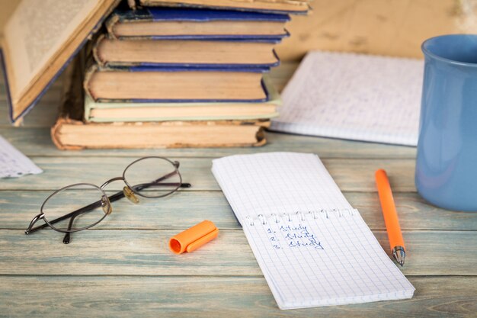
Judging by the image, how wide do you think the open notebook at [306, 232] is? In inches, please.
around 3 inches
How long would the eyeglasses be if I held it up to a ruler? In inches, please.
around 5 inches
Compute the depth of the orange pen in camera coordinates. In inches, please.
around 29 inches
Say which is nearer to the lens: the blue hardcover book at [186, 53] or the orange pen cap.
the orange pen cap
